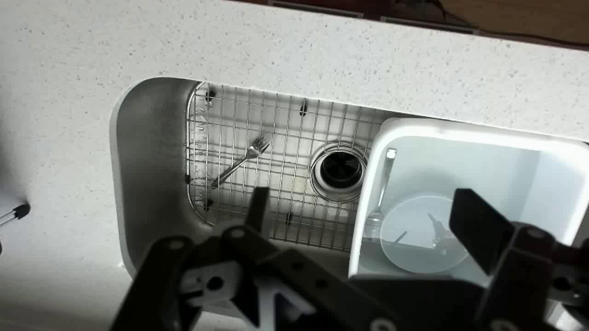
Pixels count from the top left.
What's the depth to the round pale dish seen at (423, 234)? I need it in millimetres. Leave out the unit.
615
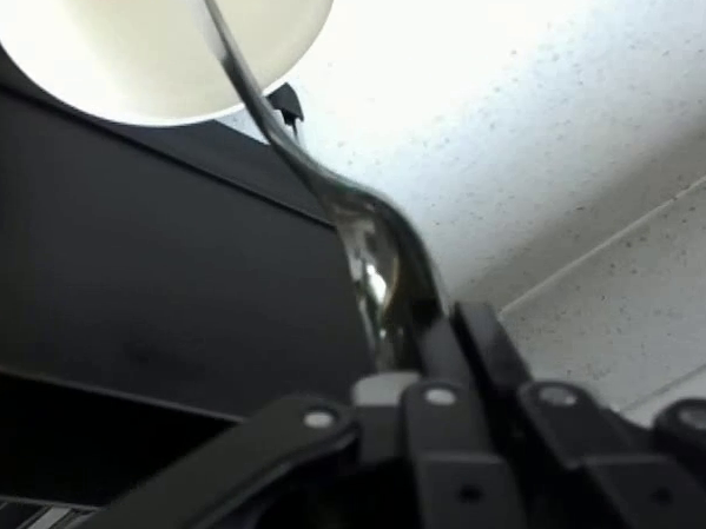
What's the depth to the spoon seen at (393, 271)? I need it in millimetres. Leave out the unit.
167
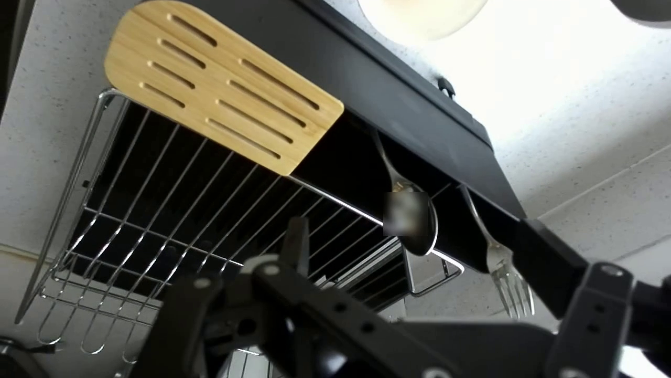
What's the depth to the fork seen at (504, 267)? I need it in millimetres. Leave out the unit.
299
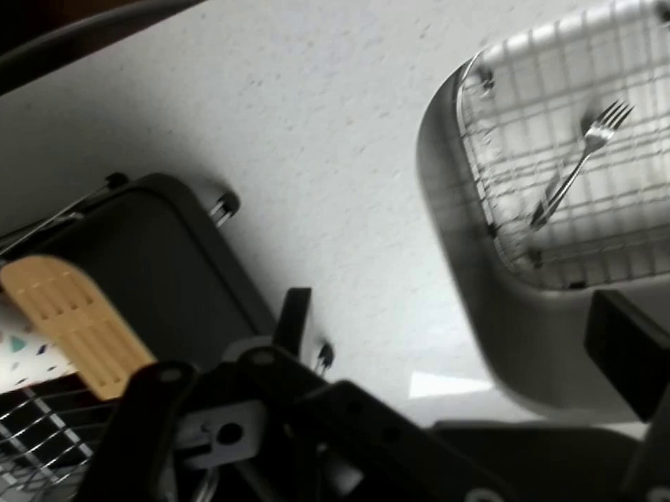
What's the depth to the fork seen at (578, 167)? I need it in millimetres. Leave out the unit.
574
